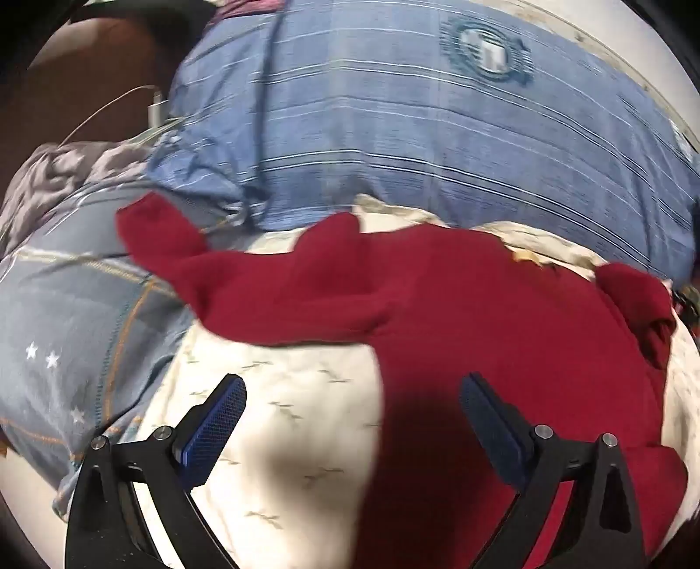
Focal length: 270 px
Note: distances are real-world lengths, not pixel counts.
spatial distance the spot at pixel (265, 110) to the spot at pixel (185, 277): 0.404 m
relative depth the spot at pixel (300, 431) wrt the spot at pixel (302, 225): -0.284 m
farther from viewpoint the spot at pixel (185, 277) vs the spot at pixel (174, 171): the spot at pixel (174, 171)
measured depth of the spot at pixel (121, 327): 0.220 m
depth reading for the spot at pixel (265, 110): 0.433 m
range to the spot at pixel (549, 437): 0.060 m
